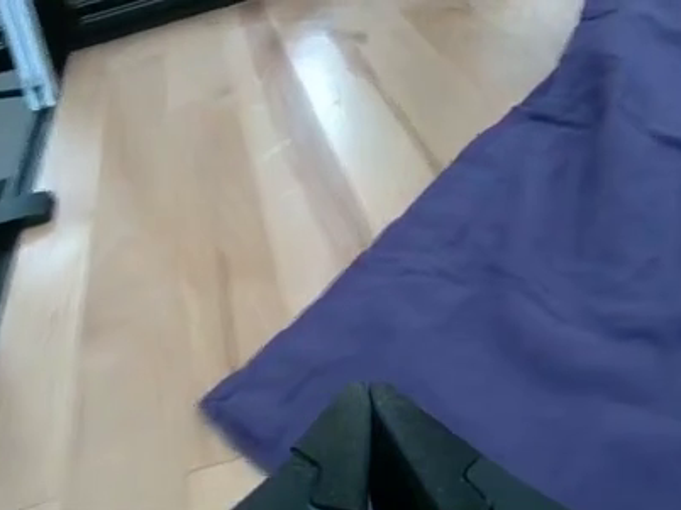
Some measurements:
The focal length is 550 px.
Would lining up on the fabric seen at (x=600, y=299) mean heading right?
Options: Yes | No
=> Yes
